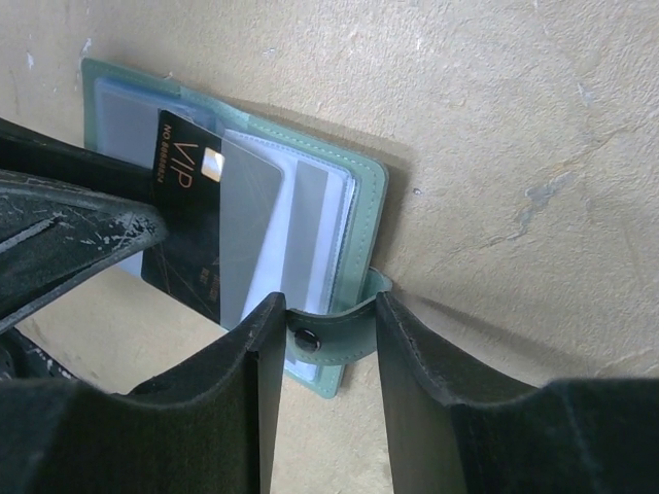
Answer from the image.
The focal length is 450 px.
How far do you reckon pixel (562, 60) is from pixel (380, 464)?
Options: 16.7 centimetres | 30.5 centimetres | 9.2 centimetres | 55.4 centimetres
16.7 centimetres
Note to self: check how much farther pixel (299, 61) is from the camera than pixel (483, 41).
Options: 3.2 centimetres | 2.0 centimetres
3.2 centimetres
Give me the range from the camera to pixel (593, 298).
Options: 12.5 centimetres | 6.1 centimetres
12.5 centimetres
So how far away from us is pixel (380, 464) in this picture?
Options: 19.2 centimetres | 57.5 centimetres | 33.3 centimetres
19.2 centimetres
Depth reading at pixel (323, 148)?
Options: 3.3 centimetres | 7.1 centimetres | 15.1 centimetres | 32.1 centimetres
15.1 centimetres
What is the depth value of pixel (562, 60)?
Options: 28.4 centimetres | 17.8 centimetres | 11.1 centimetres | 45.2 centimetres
11.1 centimetres
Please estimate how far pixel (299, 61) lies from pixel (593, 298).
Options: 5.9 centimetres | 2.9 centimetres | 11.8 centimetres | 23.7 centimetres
11.8 centimetres
